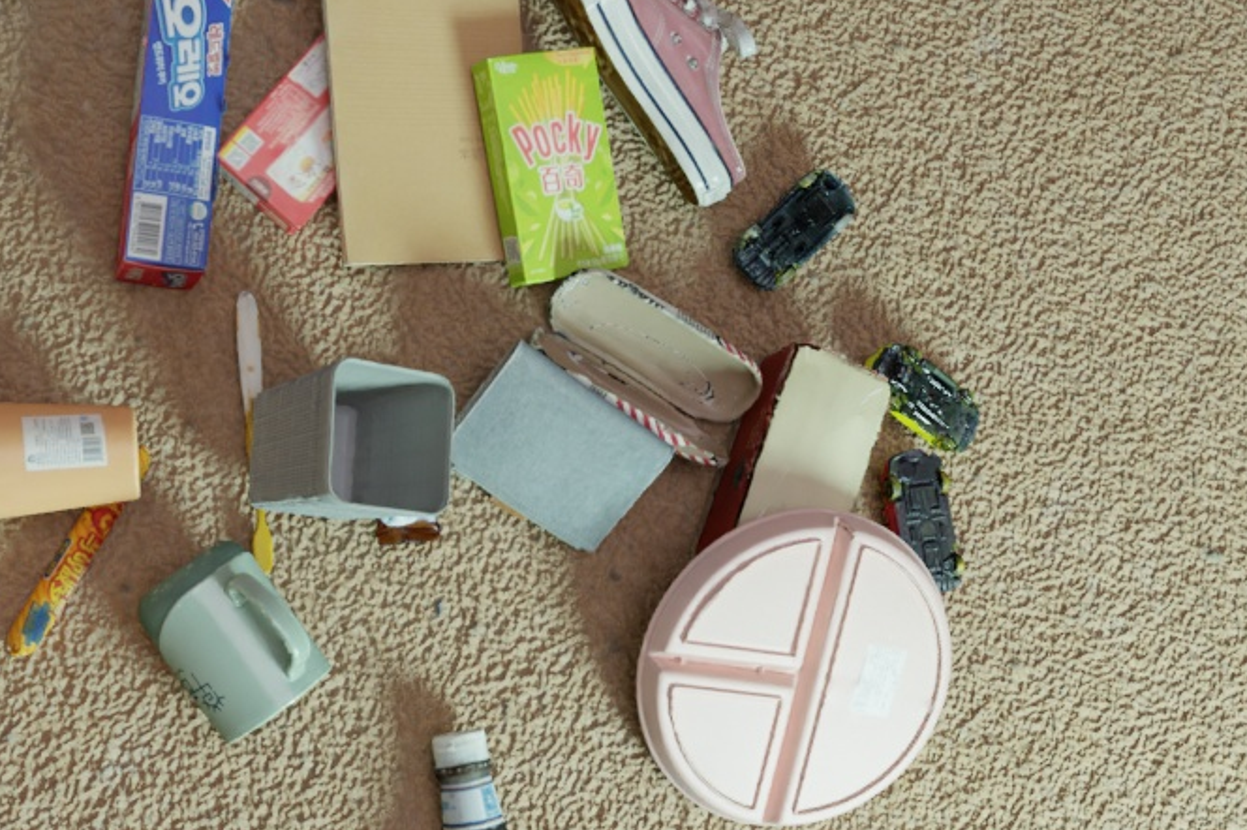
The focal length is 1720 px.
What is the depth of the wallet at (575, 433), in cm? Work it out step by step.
Edge pixels: (475, 393), (631, 507)
Real size ≈ 13.0 cm
Size in the image = √((631 - 475)² + (507 - 393)²) = 193 px
Depth = focal length × real size / size in the image = 1720 × 13.0 / 193 = 115.9 cm
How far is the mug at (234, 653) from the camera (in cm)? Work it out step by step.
Edge pixels: (176, 570), (281, 713)
Real size ≈ 11.0 cm
Size in the image = √((281 - 176)² + (713 - 570)²) = 177 px
Depth = focal length × real size / size in the image = 1720 × 11.0 / 177 = 106.9 cm
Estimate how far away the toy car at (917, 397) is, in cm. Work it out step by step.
Edge pixels: (871, 356), (973, 442)
Real size ≈ 9.7 cm
Size in the image = √((973 - 871)² + (442 - 356)²) = 133 px
Depth = focal length × real size / size in the image = 1720 × 9.7 / 133 = 125.4 cm
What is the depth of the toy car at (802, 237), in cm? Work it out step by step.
Edge pixels: (744, 276), (844, 183)
Real size ≈ 10.0 cm
Size in the image = √((844 - 744)² + (276 - 183)²) = 137 px
Depth = focal length × real size / size in the image = 1720 × 10.0 / 137 = 125.5 cm
